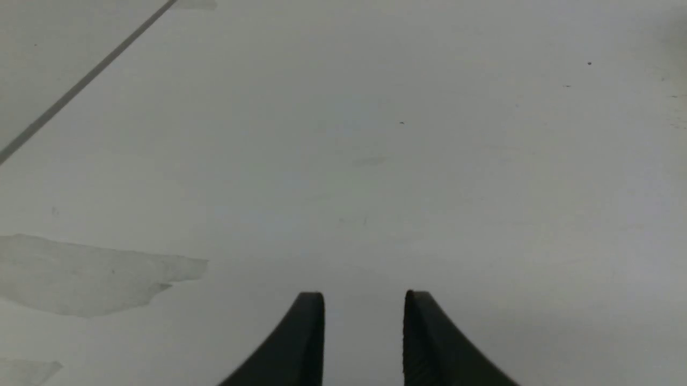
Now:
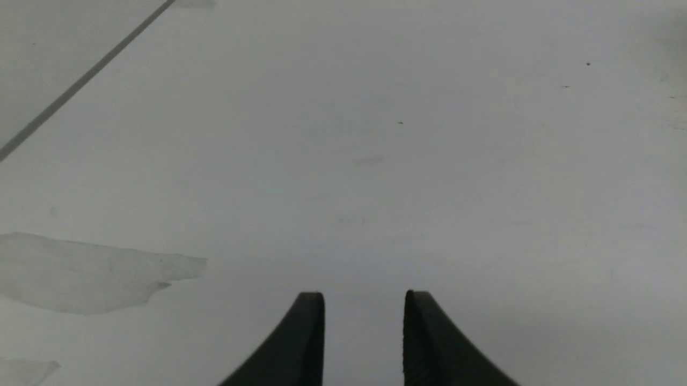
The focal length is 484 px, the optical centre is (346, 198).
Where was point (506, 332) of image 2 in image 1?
[505, 332]
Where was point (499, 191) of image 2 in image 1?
[499, 192]
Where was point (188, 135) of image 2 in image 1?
[188, 136]
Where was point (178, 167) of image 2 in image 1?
[179, 168]
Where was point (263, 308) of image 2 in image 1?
[263, 309]
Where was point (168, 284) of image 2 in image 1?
[169, 285]
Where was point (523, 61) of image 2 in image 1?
[523, 61]
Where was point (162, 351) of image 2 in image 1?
[163, 352]
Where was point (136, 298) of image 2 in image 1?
[136, 299]
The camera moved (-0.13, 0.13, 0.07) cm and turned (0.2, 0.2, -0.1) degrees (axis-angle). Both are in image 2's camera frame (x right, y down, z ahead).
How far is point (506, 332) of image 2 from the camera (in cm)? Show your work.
Match in image 1: (505, 332)
Lens distortion: small
With the camera's turn undone = (505, 332) rotated by (-0.2, -0.2, 0.1) degrees = (503, 334)
Shift in x = 503 - 506 = -3 px, too small to triangulate
Depth by eye ≈ 23.5 cm
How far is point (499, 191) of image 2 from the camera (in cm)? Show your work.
Match in image 1: (499, 192)
Lens distortion: small
With the camera's turn undone = (499, 192) rotated by (-0.2, -0.2, 0.1) degrees = (497, 194)
Shift in y = 194 - 191 = 3 px, too small to triangulate
Depth by eye ≈ 30.7 cm
